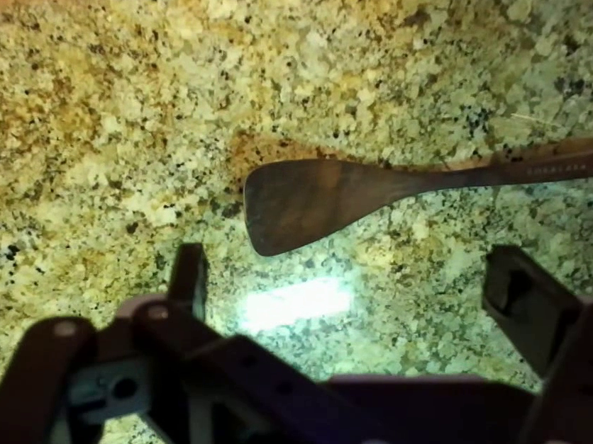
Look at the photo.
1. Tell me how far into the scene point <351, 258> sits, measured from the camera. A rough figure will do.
441 millimeters
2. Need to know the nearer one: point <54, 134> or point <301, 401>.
Point <301, 401>
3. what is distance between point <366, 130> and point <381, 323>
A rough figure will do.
172 millimeters
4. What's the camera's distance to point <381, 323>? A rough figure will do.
467 millimeters
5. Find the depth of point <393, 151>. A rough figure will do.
418 millimeters
